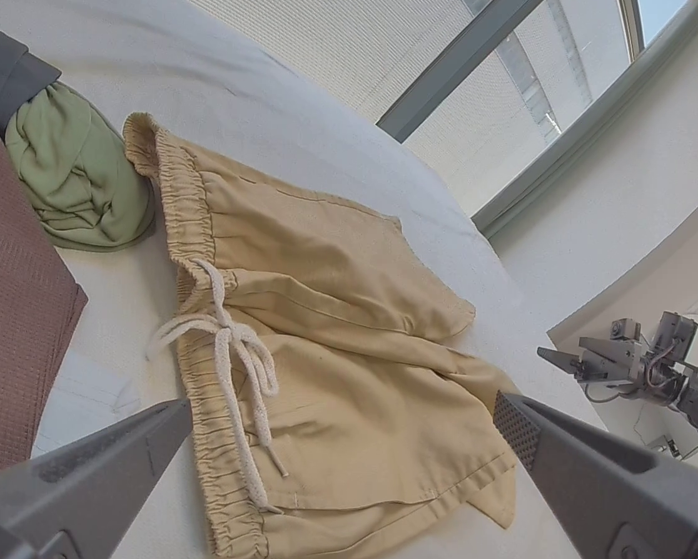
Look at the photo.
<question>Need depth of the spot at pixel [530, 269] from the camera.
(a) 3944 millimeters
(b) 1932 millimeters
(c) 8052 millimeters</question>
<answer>(b) 1932 millimeters</answer>
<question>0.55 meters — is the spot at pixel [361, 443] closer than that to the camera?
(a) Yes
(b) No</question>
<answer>(a) Yes</answer>
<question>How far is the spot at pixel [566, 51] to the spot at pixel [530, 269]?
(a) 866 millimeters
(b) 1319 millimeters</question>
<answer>(b) 1319 millimeters</answer>
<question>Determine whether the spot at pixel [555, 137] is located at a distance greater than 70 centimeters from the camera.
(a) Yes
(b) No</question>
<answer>(a) Yes</answer>
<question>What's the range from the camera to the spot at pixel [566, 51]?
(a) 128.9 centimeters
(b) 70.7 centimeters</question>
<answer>(a) 128.9 centimeters</answer>
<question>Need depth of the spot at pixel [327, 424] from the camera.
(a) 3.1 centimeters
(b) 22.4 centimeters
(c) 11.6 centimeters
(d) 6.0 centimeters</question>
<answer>(b) 22.4 centimeters</answer>
